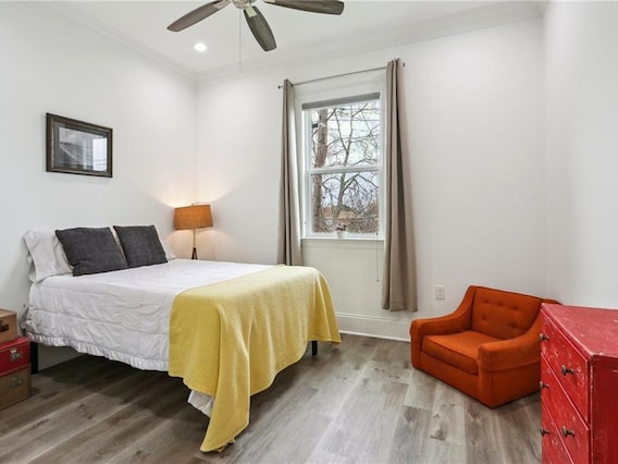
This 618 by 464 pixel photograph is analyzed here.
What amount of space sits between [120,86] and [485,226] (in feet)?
12.2

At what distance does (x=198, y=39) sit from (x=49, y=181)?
193 cm

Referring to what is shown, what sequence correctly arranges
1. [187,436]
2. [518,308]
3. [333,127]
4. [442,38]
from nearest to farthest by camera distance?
[187,436]
[518,308]
[442,38]
[333,127]

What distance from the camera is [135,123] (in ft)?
11.6

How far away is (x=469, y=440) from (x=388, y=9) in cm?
323

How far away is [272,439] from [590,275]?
6.43ft

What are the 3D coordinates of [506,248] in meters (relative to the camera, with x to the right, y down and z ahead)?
(1.70, 0.15, 2.95)

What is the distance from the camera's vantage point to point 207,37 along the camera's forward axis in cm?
333

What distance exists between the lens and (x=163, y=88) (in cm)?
386

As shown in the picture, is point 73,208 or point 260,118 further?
point 260,118

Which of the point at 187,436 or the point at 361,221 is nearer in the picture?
the point at 187,436

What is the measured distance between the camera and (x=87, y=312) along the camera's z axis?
7.42 ft

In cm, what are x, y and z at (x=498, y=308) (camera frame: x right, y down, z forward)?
(146, 59, 264)

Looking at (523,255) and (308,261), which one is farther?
(308,261)

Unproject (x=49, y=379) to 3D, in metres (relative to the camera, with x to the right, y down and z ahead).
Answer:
(-1.94, 1.10, 2.51)

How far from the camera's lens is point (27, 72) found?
8.57 feet

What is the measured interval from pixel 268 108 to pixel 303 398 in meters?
3.02

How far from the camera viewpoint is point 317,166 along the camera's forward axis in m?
3.79

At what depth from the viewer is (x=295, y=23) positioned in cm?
311

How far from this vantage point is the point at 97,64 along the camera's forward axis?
3.14 metres

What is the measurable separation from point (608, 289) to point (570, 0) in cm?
178

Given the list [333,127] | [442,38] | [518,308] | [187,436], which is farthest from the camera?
[333,127]

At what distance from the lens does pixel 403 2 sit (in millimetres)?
2855
